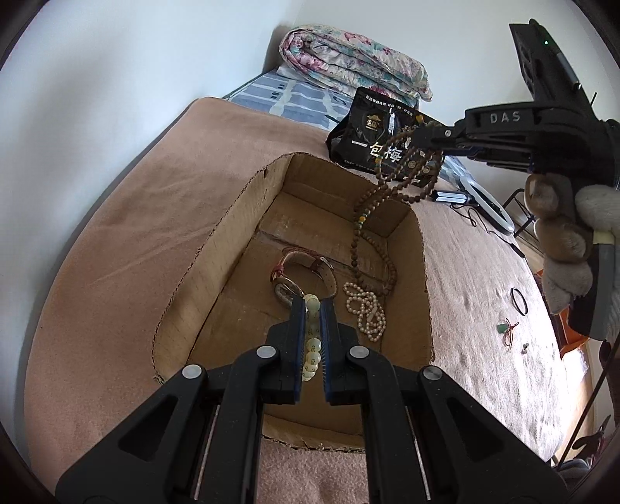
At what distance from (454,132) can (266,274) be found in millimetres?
199

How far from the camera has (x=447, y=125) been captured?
140.3cm

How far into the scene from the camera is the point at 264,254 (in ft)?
0.753

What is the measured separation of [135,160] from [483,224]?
0.752 metres

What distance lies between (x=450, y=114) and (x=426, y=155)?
1.718 meters

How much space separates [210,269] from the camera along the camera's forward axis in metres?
0.160

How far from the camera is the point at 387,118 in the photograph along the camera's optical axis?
14.23 inches

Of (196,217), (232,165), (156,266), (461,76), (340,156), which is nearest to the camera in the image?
(156,266)

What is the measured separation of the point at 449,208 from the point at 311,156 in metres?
0.382

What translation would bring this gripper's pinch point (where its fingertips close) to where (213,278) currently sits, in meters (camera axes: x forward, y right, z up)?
(0.038, -0.073, 0.009)

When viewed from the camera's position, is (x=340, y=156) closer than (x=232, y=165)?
No

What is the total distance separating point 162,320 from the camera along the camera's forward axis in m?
0.107

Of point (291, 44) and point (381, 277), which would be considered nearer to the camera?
point (381, 277)

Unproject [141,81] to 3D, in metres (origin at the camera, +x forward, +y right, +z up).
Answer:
(0.200, -0.225, 0.215)

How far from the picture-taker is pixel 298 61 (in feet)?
2.615

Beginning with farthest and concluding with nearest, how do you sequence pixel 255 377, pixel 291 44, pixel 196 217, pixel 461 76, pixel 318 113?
pixel 461 76 → pixel 291 44 → pixel 318 113 → pixel 196 217 → pixel 255 377

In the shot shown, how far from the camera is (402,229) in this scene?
273 millimetres

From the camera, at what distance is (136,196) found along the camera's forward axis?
0.718 feet

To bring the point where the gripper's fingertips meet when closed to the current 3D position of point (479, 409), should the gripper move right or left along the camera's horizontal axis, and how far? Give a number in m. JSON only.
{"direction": "right", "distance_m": 0.050}

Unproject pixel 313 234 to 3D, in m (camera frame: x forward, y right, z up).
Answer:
(0.265, 0.003, 0.011)

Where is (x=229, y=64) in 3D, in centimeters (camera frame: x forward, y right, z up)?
(46.7, -21.3, 47.1)

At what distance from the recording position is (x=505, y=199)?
1.788 m

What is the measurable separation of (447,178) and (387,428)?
2.578 feet

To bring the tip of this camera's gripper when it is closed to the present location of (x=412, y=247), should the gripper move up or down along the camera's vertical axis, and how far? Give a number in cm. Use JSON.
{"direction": "up", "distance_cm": 3.1}

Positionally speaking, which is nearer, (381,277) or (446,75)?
(381,277)

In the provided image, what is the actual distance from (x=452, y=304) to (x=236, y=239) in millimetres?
283

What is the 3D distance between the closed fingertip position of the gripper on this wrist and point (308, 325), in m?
0.015
